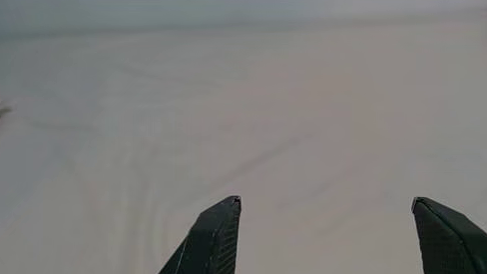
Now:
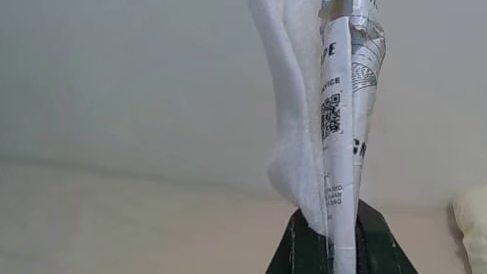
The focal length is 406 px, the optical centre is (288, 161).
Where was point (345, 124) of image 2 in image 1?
moved
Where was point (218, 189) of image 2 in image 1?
[238, 27]
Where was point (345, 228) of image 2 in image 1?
moved
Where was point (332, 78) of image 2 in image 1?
moved
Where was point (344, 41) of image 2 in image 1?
out of view
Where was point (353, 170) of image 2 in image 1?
moved
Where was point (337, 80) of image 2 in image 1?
moved
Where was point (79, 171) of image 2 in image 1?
[93, 33]
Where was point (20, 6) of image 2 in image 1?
out of view
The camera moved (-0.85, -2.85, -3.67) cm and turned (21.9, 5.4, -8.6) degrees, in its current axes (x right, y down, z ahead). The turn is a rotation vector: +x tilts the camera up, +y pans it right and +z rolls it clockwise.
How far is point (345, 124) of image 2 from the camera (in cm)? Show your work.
Same point in image 1: it moved, so can't triangulate
Estimated depth ≈ 9.0 cm
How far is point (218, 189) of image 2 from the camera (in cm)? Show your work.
Same point in image 1: (238, 27)
Lens distortion: small
Without the rotation = (238, 27) rotated by (-21.9, -5.4, 8.6) degrees = (210, 177)
Parallax in y = 177 - 189 = -12 px
Pixels from centre = 177 - 161 = 16 px
Depth = (focal length * move down - pixels from centre * move ahead) / parallax = (406 * (-2.85) - 16 * (-3.67)) / (-12) = (-1157.1 - (-58.72)) / (-12) = -1098.38 / (-12) = 91.5 cm
